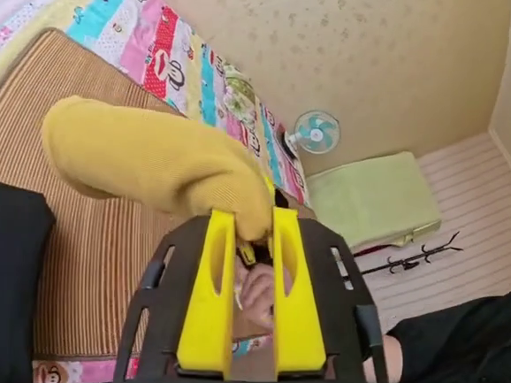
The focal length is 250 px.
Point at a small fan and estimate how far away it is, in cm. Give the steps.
Position in the image: (317, 133)
Endpoints: (293, 132), (339, 132)
Apparent span = 339 - 293 = 46 px
True span ~ 39.3 cm
Depth = focal length * true span / apparent span = 250 * 39.3 / 46 = 213.6 cm
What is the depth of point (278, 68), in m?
1.749
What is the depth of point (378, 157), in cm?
276.7
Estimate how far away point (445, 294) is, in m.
2.213
